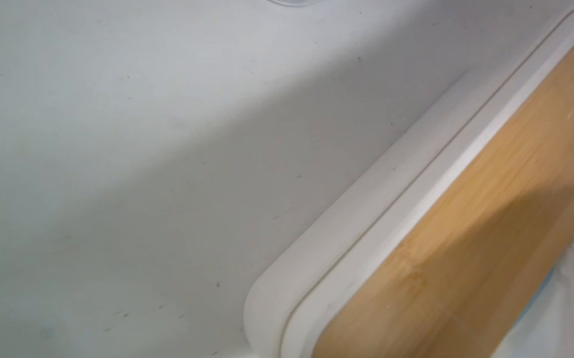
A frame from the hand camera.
At what distance from the camera does the spot at (x=200, y=353) appear in millimeters? Number only.

145

At what distance from the camera does the spot at (x=60, y=345) appear in millimeters? Number only.

137

At what distance from the camera does the spot at (x=90, y=309) appear in millimeters? Number only.

140

